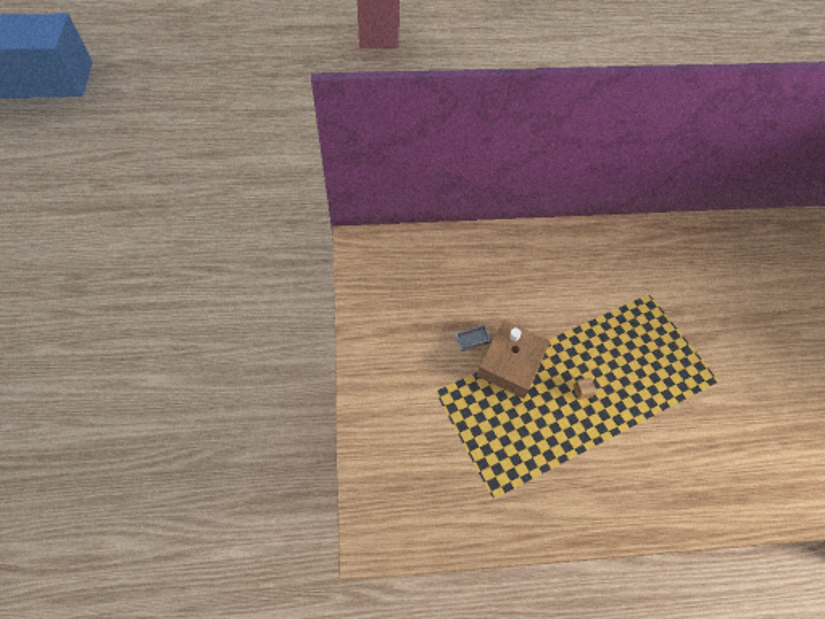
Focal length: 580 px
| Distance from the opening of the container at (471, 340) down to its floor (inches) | 0.5 inches |
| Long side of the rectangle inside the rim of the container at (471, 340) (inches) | 2.4 inches |
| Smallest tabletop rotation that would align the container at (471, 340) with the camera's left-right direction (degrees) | 19 deg |
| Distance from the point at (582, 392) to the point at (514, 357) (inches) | 5.8 inches |
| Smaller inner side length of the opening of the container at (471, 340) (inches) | 1.3 inches |
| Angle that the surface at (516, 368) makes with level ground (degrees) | 0 deg |
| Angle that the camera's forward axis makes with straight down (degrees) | 30 deg |
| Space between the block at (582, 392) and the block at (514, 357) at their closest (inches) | 3.1 inches |
